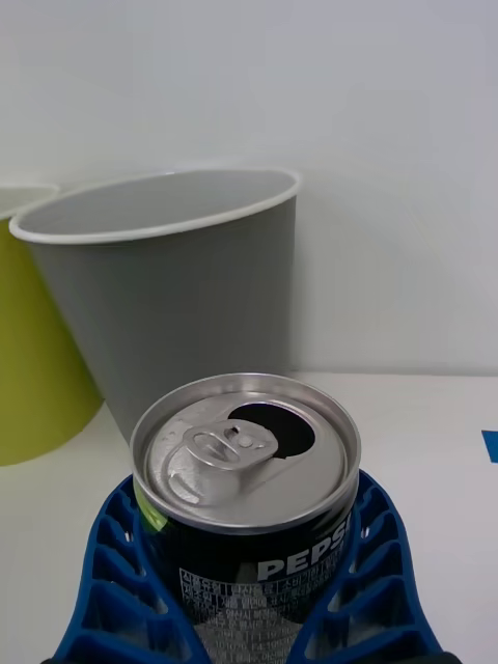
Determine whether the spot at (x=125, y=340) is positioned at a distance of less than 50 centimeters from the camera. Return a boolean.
True
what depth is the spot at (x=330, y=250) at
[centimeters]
40.0 centimeters.
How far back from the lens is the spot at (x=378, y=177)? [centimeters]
35.8 centimeters.
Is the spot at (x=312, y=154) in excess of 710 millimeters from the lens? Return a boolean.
False
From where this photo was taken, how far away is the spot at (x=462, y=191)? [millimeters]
350 millimeters.
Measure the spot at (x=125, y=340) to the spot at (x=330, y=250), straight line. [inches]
9.0 inches.
